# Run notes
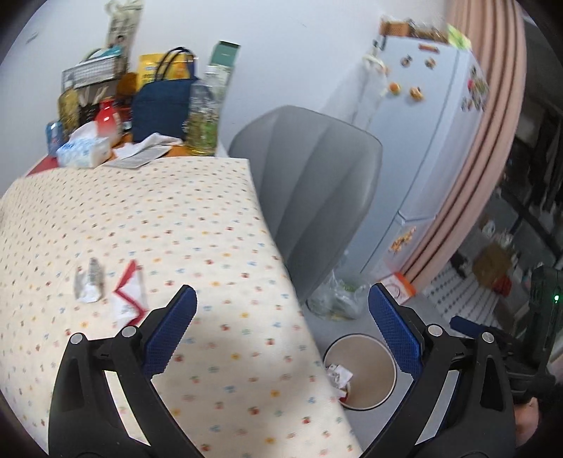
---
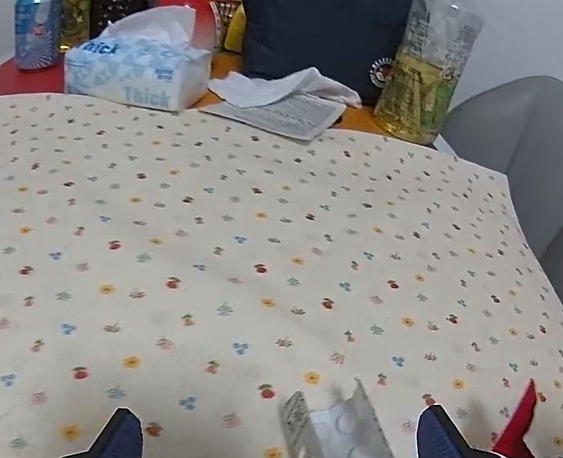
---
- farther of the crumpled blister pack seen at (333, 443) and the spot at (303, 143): spot at (303, 143)
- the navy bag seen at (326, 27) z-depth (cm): 50
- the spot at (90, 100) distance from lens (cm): 40
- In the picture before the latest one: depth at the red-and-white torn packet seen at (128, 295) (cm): 17
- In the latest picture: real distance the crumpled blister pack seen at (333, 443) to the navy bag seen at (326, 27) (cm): 48
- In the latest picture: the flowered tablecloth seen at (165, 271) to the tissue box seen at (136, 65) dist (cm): 25
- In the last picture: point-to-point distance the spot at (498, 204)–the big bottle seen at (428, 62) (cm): 18
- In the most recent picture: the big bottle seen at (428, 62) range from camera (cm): 45
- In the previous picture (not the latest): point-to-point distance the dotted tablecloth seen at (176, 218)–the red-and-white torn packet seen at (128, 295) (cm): 15
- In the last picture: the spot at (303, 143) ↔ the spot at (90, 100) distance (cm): 22
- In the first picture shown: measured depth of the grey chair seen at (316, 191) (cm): 58
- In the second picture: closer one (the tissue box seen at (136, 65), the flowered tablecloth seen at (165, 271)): flowered tablecloth
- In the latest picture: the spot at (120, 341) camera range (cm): 19
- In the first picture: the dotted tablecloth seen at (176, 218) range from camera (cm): 30
